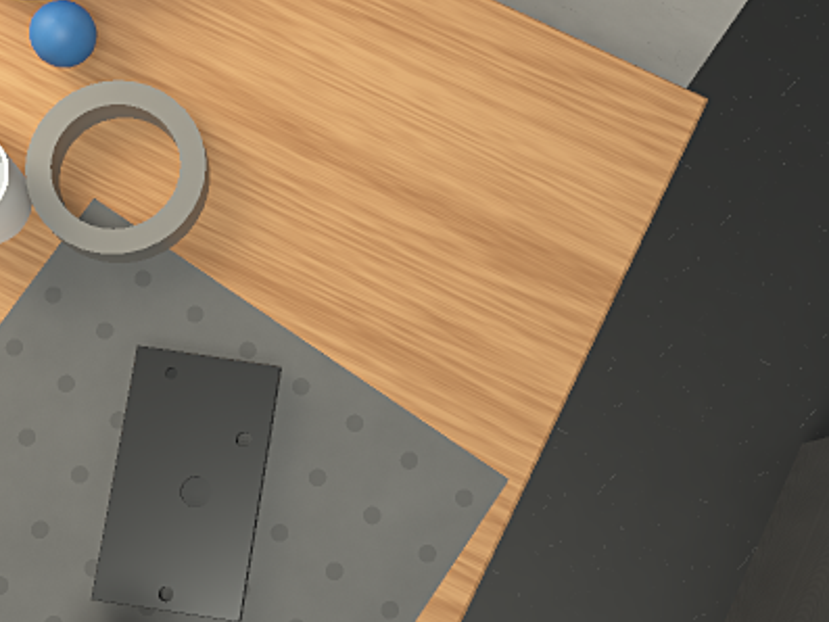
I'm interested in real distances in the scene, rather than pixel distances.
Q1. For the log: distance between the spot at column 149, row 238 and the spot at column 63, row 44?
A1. roughly 12.6 centimetres

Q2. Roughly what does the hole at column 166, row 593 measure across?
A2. roughly 0.9 centimetres

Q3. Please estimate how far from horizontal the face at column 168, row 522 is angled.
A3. roughly 0°

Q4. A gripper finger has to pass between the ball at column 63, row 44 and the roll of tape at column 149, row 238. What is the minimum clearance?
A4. roughly 1.8 centimetres

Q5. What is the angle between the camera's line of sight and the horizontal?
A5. roughly 79°

